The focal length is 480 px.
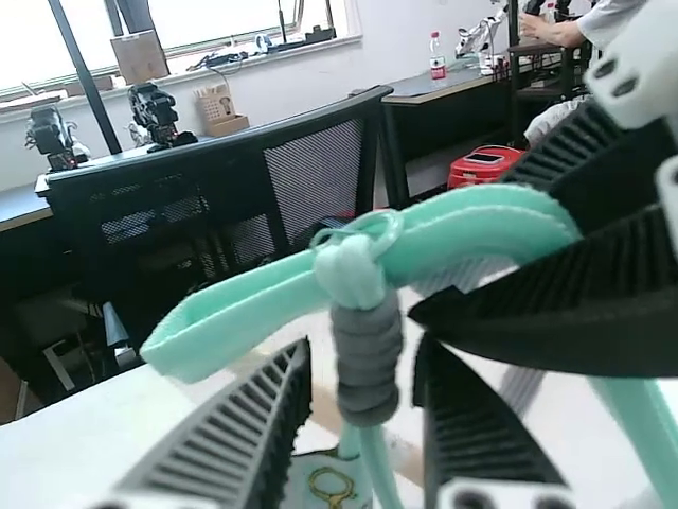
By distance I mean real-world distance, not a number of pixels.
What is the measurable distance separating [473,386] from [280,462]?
0.045m

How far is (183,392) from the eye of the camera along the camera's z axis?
1.597 ft

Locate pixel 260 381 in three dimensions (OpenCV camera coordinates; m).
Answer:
(-0.018, 0.027, 0.110)

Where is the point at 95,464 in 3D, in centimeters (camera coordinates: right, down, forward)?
(-21.6, 18.1, 42.8)

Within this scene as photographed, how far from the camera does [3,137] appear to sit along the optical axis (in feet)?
6.795

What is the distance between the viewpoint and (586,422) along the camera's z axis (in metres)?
0.311

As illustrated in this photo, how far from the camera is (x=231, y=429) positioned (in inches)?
3.67

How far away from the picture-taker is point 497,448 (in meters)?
0.090

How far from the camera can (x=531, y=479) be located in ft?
0.276

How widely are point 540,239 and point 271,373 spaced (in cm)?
7.3

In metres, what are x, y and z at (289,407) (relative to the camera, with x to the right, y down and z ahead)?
(-0.011, 0.032, 0.106)

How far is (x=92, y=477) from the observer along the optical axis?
0.414m

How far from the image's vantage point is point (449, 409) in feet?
0.328

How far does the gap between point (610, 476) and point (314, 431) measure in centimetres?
20.9

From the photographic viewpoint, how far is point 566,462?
292mm
